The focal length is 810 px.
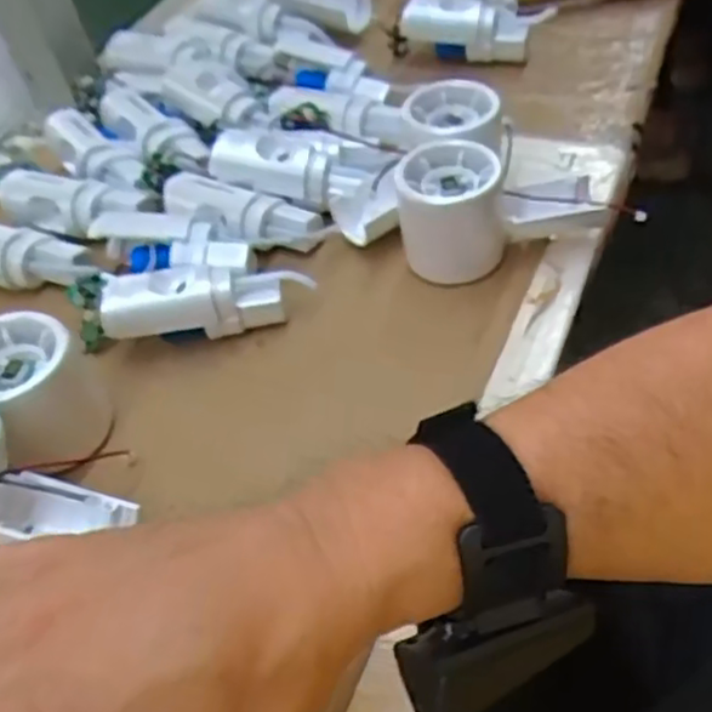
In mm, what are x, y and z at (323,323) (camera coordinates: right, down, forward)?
(-17, -17, 456)

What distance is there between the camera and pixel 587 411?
0.25 metres

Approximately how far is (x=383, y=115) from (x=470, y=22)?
0.375 feet

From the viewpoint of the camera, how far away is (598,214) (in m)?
0.45

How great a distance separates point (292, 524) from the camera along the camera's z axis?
23.3 centimetres

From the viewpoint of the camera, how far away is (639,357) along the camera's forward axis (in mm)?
260

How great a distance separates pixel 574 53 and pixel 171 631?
1.810ft

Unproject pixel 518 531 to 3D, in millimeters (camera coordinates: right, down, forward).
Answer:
(49, 53, 235)

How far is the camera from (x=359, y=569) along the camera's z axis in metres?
0.23

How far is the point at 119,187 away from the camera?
0.54m

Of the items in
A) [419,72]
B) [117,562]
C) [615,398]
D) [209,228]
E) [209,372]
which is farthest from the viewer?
[419,72]

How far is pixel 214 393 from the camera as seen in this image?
0.43m

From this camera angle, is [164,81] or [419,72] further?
[419,72]

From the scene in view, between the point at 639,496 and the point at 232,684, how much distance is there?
0.13m

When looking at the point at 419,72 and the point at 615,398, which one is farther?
the point at 419,72

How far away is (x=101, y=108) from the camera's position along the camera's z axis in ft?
1.93

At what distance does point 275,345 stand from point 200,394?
0.161 ft

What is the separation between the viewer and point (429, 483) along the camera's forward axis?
0.784 feet

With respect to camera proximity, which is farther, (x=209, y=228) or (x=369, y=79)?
(x=369, y=79)

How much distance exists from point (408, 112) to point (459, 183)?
7.1 centimetres

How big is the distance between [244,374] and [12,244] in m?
0.16

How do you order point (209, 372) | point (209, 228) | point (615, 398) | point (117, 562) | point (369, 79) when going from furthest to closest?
point (369, 79)
point (209, 228)
point (209, 372)
point (615, 398)
point (117, 562)

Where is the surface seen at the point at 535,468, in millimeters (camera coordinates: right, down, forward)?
(55, 35, 242)
